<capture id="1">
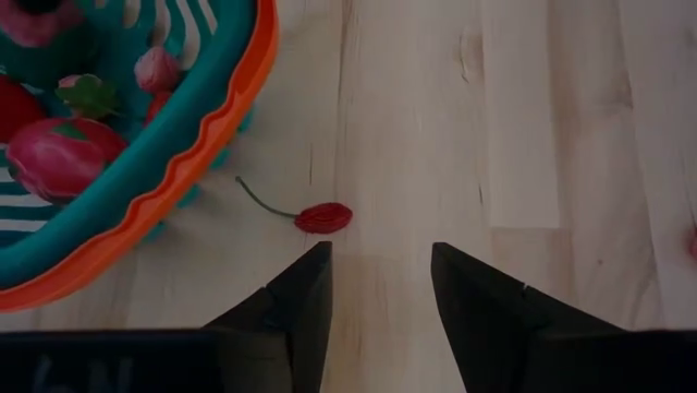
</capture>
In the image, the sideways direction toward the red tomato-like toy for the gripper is left.
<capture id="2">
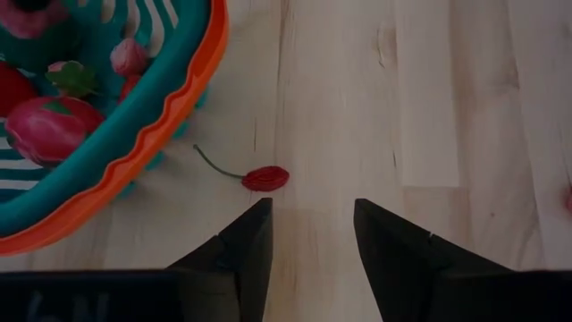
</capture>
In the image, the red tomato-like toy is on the left.
